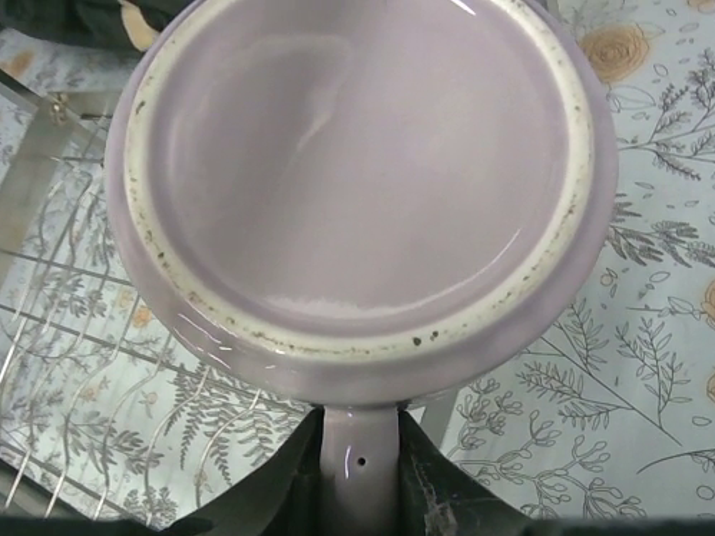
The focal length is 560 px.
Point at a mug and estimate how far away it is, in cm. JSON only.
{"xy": [358, 171], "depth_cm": 10.7}
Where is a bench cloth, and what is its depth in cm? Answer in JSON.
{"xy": [701, 187], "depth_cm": 27.1}
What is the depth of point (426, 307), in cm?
9.9
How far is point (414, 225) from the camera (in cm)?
10.4
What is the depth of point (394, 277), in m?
0.102
